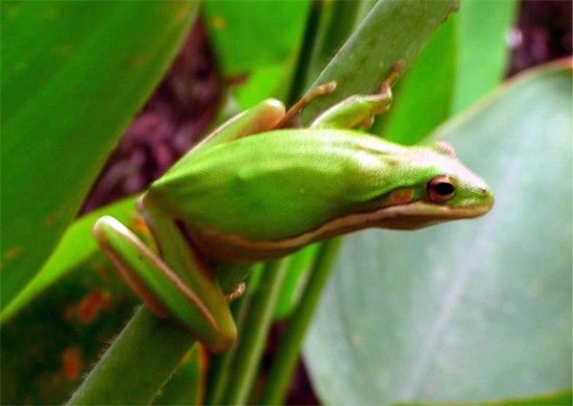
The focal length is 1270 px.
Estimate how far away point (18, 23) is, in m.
0.162
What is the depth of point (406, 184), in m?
0.165
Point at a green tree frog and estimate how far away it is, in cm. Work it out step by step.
Pixel: (278, 203)
Edges: (115, 263), (447, 145)
Span in the image = √((447 − 115)² + (263 − 145)²) = 352 px
Real span ≈ 4.6 cm
Distance from the camera = focal length × real span ÷ span in the image = 1270 × 4.6 ÷ 352 = 16.6 cm
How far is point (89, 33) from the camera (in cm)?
16.5
